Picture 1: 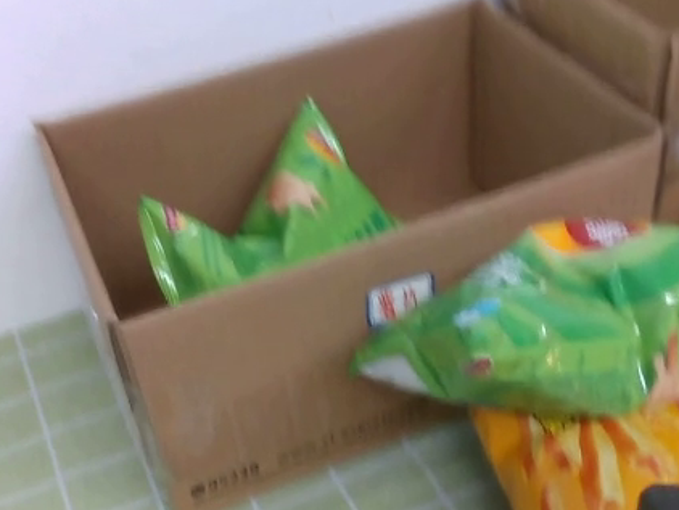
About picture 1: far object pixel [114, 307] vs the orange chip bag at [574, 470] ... pixel [114, 307]
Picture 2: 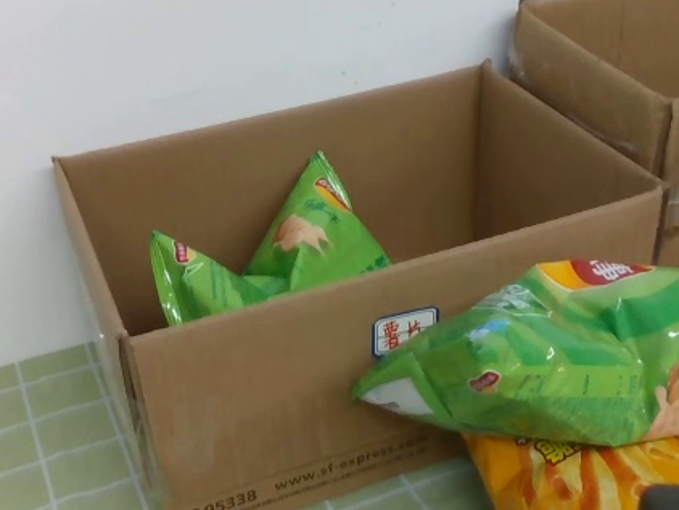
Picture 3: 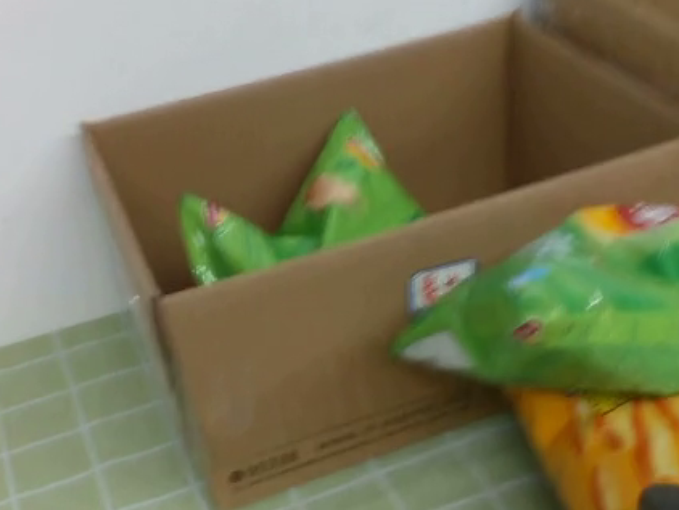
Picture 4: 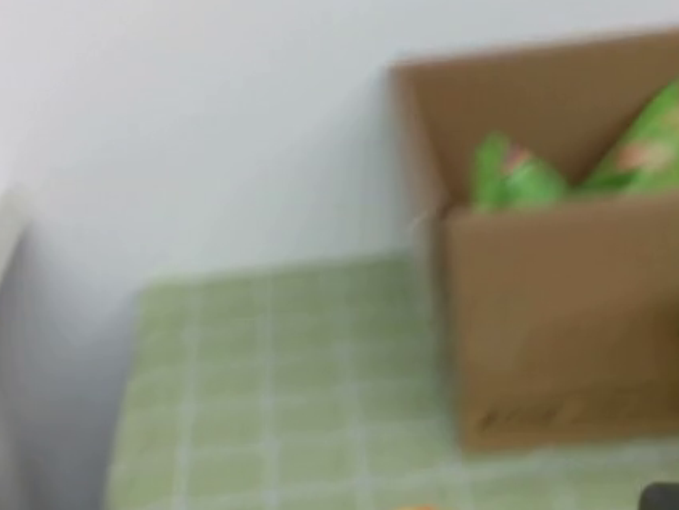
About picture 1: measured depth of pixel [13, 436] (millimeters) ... 612
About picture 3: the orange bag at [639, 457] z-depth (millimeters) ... 432
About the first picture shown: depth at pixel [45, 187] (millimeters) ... 645
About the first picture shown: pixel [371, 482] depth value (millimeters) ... 558
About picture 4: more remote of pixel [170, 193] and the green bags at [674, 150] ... pixel [170, 193]
